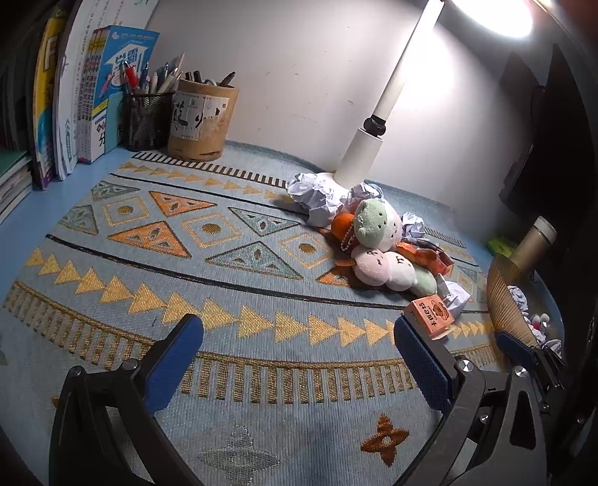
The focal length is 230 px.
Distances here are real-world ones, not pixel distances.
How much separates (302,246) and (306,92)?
279 millimetres

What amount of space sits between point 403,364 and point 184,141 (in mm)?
380

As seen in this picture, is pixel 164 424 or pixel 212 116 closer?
pixel 164 424

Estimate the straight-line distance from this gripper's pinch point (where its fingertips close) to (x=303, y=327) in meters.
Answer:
0.046

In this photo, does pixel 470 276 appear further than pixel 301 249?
Yes

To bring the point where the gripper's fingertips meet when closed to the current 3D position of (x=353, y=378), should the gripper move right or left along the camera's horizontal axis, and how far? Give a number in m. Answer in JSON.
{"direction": "right", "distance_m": 0.042}

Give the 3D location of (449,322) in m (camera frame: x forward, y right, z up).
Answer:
(0.198, 0.163, -0.078)

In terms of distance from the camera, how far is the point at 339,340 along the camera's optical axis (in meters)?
0.170

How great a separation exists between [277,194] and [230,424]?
272 millimetres

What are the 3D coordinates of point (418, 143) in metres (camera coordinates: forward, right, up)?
(0.389, 0.250, 0.218)

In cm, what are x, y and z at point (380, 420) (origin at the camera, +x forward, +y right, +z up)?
(12.4, 6.1, -12.3)

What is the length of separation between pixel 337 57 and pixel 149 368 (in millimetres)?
445

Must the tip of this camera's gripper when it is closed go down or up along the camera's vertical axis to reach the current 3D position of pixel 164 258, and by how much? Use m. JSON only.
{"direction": "up", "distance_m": 0.028}

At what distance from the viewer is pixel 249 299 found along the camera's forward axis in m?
0.172

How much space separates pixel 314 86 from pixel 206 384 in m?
0.423

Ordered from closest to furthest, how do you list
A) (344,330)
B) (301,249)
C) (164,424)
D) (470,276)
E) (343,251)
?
(164,424) < (344,330) < (301,249) < (343,251) < (470,276)

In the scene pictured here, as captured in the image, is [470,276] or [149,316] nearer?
[149,316]

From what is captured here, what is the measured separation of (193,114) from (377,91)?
12.26 inches

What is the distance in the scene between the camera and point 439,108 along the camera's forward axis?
33.4 centimetres

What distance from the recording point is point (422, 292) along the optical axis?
223mm

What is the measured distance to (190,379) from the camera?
11.1 centimetres

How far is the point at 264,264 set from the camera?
0.205 m

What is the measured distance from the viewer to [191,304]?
0.492ft

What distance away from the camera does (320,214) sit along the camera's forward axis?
257mm

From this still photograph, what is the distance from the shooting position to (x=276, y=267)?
206 millimetres

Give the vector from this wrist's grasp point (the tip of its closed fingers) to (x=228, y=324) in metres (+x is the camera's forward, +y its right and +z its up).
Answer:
(0.019, -0.047, -0.017)

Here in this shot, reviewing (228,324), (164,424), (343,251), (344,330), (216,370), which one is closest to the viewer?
(164,424)
